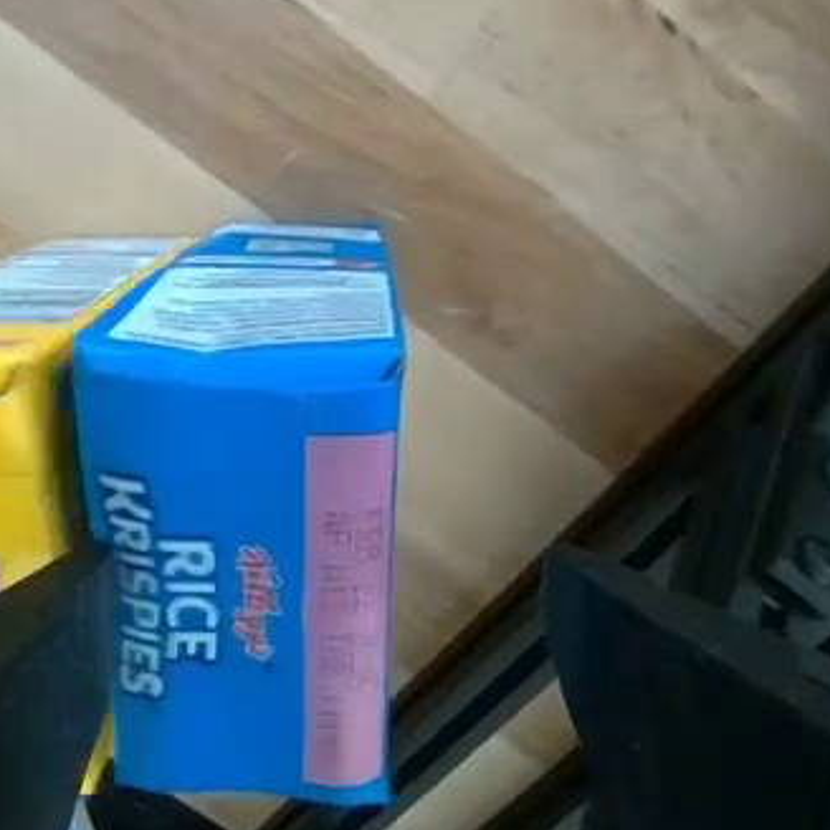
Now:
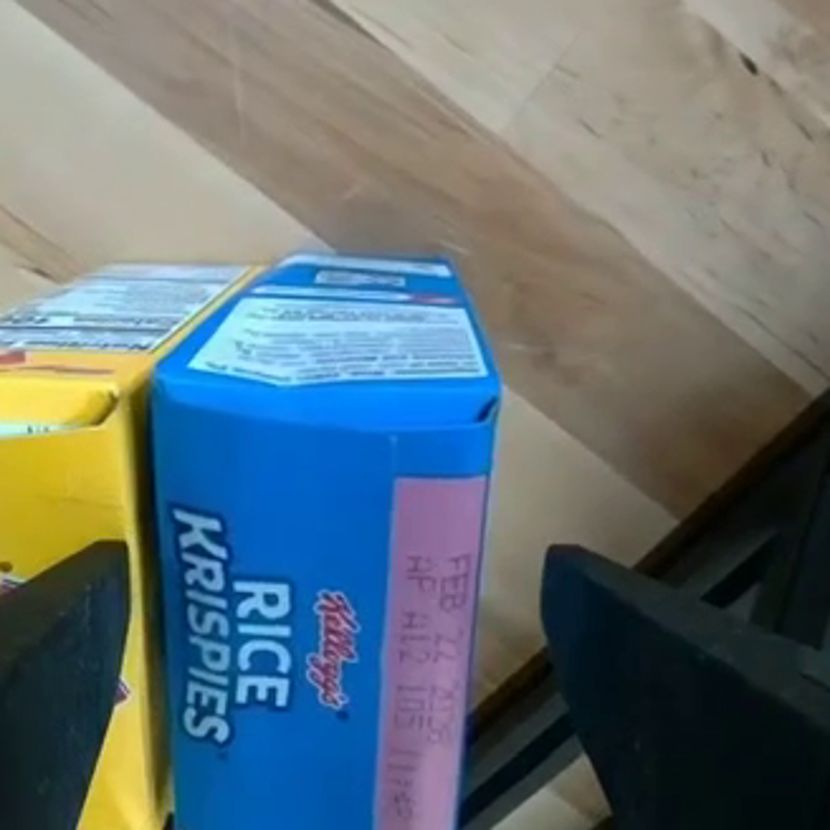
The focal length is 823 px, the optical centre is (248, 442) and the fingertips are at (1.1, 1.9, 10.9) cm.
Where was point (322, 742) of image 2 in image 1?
[251, 692]
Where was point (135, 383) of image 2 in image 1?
[53, 353]
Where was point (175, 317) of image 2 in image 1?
[98, 289]
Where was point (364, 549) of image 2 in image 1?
[282, 507]
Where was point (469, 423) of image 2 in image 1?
[377, 382]
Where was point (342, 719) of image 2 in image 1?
[269, 669]
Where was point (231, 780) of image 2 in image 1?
[167, 732]
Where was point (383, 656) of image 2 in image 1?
[304, 608]
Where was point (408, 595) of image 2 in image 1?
[325, 549]
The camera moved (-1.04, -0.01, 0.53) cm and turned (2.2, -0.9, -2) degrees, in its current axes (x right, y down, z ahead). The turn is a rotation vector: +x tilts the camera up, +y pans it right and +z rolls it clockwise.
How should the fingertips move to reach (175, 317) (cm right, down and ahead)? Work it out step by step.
Same point in image 1: (98, 289)
Lens distortion: small
Without the rotation = (98, 289) rotated by (-2.2, 0.9, 2) degrees = (117, 317)
Shift in x = 117 - 175 = -58 px
Pixels from centre = 117 - 248 = -131 px
Depth = (focal length * move right - pixels from centre * move ahead) / shift = (823 * (-1.04) - (-131) * 0.53) / (-58) = (-855.92 - (-69.43)) / (-58) = -786.49 / (-58) = 13.6 cm
Right of the camera = (x - centre x) * depth / focal length = (175 - 248) * 13.6 / 823 = -1.2 cm
Down from the camera = (y - centre y) * depth / focal length = (317 - 442) * 13.6 / 823 = -2.1 cm
From the fingertips = (right, down, depth) - fingertips = (-1.2, -2.1, 13.6) - (1.1, 1.9, 10.9) = (-2.3, -4.0, 2.7) cm
Between the fingers? no
